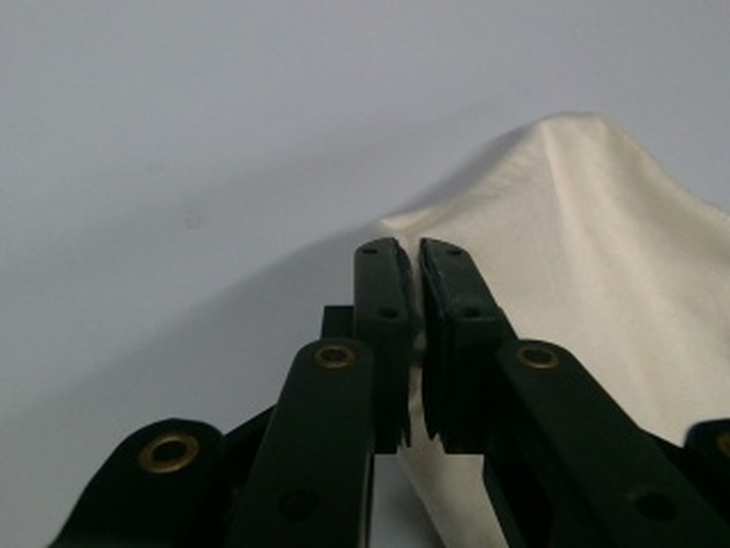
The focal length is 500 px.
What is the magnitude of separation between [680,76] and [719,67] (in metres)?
0.027

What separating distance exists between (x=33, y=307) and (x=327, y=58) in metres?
0.123

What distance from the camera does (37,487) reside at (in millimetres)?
115

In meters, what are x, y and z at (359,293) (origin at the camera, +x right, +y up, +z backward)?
(-0.001, -0.003, -0.089)

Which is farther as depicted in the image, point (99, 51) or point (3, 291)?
point (99, 51)

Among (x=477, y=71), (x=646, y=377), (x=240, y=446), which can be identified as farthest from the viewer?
(x=477, y=71)

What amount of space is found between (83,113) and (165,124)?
0.024m

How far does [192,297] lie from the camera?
0.453 ft

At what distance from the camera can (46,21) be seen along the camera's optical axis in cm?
16.2

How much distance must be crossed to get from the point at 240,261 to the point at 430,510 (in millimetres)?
83

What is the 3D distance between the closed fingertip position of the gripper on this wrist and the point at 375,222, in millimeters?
50

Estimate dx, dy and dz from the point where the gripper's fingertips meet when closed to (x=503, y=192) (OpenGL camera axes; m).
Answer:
(0.031, 0.027, -0.041)

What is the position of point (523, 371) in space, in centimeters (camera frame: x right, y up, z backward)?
(2.2, -1.4, -7.0)

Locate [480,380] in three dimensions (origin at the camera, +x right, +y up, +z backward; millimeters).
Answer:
(19, -17, -80)

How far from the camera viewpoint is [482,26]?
0.659 feet

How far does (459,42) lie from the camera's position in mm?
195

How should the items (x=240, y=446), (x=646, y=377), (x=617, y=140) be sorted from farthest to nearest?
(x=617, y=140) → (x=646, y=377) → (x=240, y=446)

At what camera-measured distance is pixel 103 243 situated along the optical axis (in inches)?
5.47

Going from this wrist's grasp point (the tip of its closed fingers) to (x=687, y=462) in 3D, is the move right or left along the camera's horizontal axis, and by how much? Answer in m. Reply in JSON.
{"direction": "right", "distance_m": 0.027}

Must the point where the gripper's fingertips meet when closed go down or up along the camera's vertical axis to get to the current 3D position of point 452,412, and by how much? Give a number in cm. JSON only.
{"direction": "down", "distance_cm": 2.1}

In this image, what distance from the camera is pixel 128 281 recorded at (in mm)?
136

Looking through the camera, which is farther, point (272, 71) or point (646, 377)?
point (272, 71)

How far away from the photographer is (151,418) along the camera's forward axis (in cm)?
12.5

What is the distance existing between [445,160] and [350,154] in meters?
0.034

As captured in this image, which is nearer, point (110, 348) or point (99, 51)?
point (110, 348)

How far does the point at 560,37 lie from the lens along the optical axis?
0.208 metres
